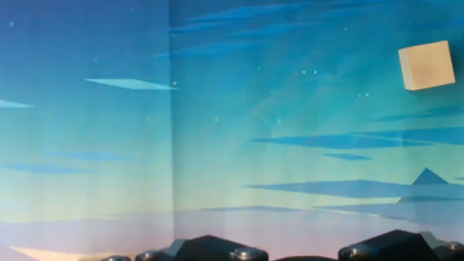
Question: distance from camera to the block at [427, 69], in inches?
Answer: 16 inches.

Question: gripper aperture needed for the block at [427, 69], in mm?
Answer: 36 millimeters.

